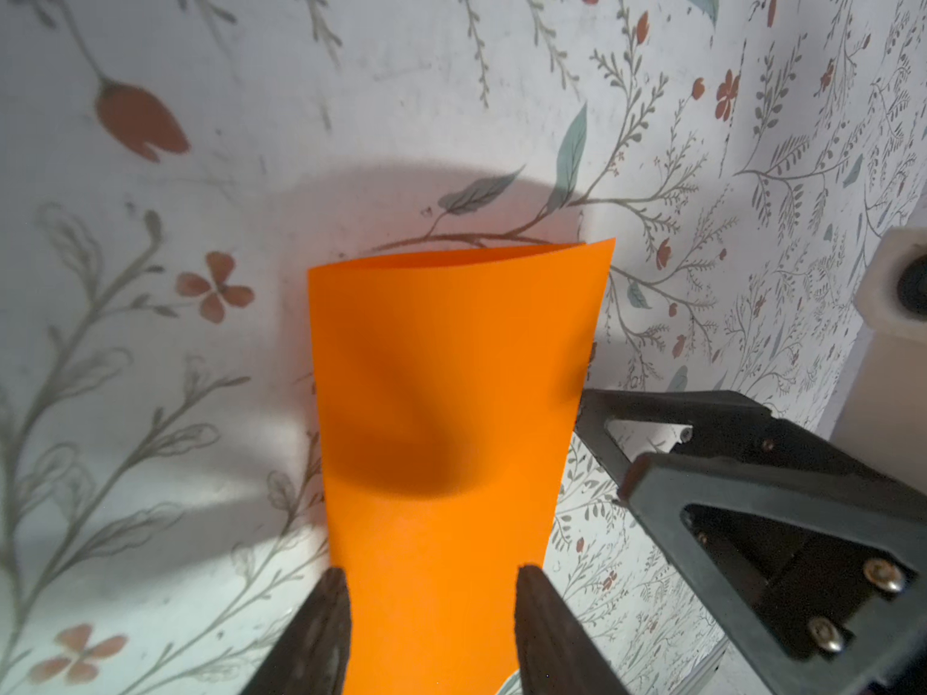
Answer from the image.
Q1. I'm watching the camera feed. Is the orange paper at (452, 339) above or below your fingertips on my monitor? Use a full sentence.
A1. The orange paper at (452, 339) appears above the fingertips in the photo.

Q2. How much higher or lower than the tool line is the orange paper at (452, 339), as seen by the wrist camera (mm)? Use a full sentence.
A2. Measured in the wrist cam image, the orange paper's vertical distance from the end effector's aim line is 49 millimeters up.

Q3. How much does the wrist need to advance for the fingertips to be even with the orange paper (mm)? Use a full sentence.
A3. Measured along the approach axis, the fingertips are short of the orange paper by 24 millimeters.

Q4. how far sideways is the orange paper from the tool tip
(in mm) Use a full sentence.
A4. Measured sideways from the fingers, the position of the orange paper is 5 millimeters right.

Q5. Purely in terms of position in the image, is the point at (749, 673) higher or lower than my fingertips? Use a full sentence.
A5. The point at (749, 673) is lower in the image.

